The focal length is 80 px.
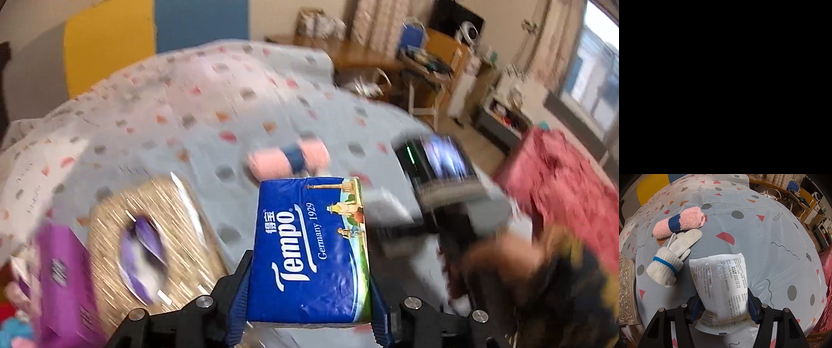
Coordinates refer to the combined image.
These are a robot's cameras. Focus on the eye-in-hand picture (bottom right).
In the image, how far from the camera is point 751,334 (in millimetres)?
96

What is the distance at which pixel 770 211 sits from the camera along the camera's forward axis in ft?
0.599

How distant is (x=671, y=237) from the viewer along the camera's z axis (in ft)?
0.402

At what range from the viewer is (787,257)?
13.6cm

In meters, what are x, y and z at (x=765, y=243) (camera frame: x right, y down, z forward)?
(0.086, -0.048, 0.145)

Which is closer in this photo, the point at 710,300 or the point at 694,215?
the point at 710,300

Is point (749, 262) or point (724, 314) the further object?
point (749, 262)

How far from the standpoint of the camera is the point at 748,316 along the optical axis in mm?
93

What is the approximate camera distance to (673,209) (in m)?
0.181

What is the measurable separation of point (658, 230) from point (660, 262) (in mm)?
96

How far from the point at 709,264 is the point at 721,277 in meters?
0.023

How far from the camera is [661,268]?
0.094 meters

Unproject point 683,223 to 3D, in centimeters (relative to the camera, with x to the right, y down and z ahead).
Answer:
(-8.1, -8.8, 13.3)

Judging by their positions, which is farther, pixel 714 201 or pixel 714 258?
pixel 714 201

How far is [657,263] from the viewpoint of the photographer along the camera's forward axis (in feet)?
0.305

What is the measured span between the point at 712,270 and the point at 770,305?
111mm

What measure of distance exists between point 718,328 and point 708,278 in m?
0.071
